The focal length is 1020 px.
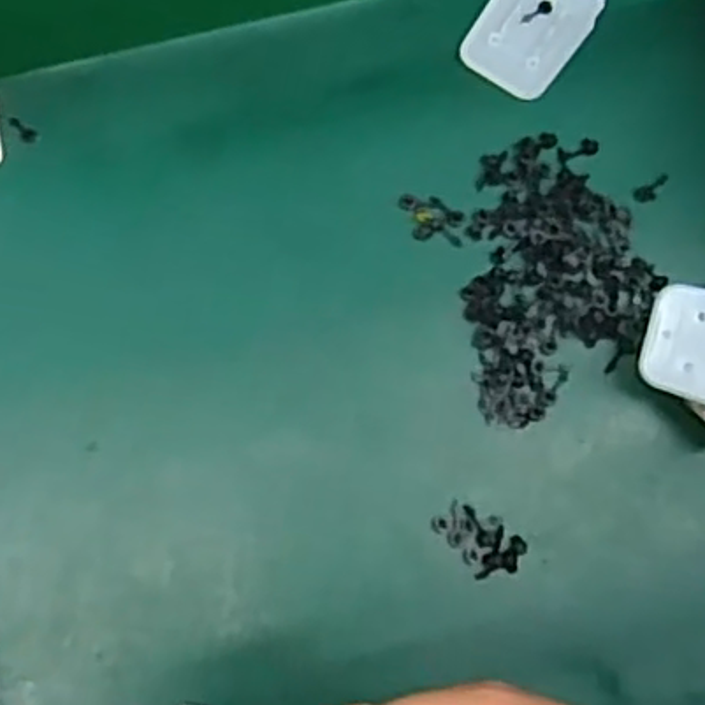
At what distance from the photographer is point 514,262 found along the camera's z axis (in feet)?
1.414

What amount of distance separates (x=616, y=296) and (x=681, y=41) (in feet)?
0.416

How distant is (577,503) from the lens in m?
0.419

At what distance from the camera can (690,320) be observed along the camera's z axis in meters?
0.404

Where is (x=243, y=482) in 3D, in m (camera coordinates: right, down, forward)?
(-0.044, 0.051, 0.415)

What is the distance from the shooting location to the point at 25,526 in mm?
402

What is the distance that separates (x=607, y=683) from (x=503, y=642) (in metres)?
0.041

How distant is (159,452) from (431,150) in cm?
17.3

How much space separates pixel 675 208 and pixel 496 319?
9.6 cm

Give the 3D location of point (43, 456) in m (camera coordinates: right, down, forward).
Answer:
(-0.124, 0.041, 0.409)

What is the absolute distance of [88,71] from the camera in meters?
0.440

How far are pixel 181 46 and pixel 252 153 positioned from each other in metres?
0.062

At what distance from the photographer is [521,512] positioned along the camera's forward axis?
16.38 inches

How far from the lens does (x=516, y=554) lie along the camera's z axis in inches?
16.20

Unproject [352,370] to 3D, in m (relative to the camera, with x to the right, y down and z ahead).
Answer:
(0.000, 0.007, 0.423)

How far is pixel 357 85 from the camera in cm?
44.4

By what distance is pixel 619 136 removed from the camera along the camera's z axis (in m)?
0.448

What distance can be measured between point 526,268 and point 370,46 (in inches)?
4.81
